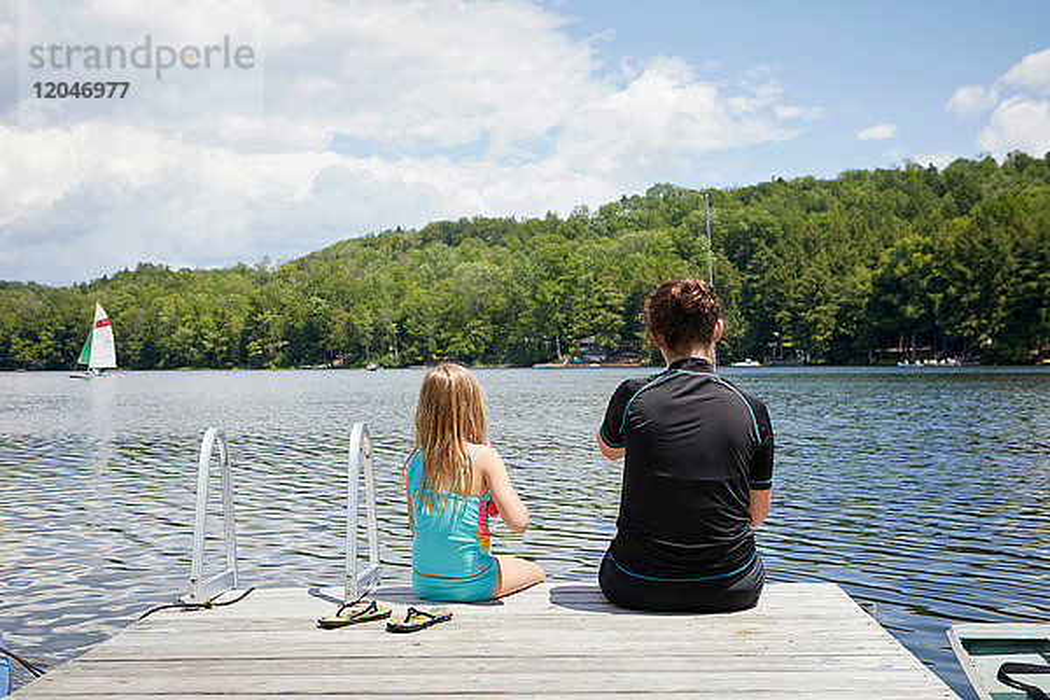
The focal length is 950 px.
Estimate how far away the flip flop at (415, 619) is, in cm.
432.6
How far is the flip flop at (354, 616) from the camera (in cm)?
449.2
